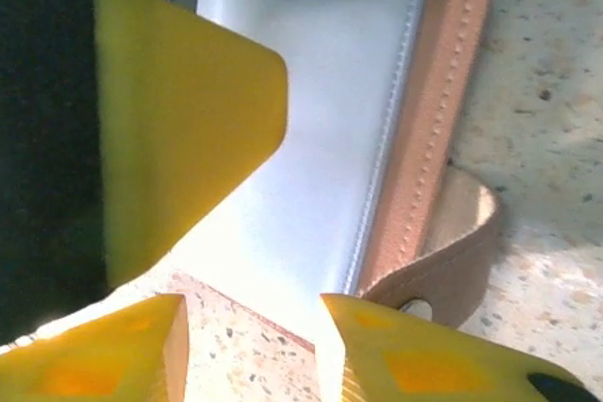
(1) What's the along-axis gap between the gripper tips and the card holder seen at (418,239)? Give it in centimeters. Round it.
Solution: 3 cm.
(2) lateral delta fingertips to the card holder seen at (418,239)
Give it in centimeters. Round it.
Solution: Right: 4 cm.
